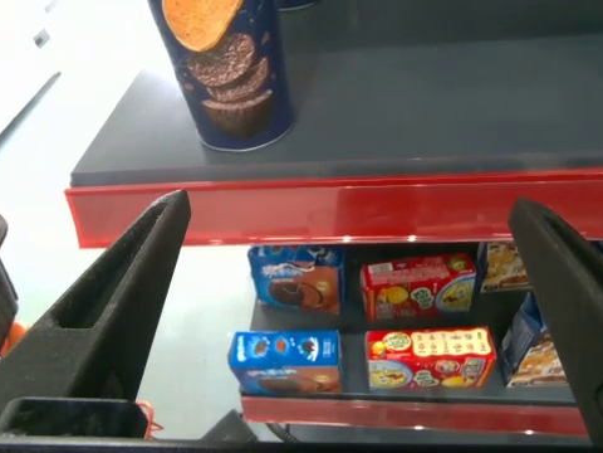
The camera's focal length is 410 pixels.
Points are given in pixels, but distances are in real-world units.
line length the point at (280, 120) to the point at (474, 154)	11.4 centimetres
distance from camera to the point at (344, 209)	24.0 centimetres
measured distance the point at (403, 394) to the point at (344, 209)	37.0 centimetres
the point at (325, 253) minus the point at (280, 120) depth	30.9 centimetres
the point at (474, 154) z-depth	22.3 centimetres
